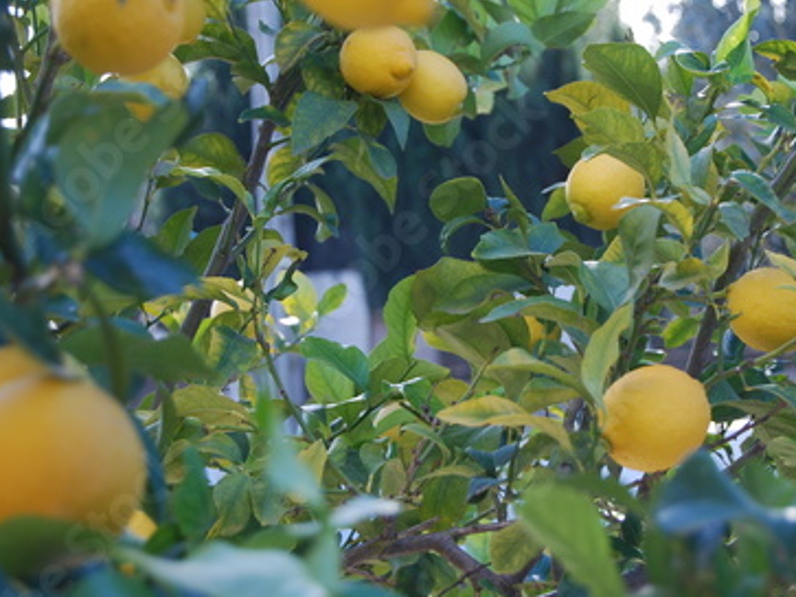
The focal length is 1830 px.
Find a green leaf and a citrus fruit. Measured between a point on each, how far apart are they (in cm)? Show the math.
Green leaf: pixel (141, 352), depth: about 79.9 cm
Citrus fruit: pixel (49, 457), depth: about 67.5 cm
Gap across the image: about 3.3 cm
Depth gap = 79.9 - 67.5 = 12.4 cm
Straight-line distance = sqrt(gap across the image^2 + depth gap^2) = sqrt(3.3^2 + 12.4^2) = 12.8 cm
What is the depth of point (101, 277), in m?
0.70
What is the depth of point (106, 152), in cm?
71.2
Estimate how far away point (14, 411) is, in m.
0.68
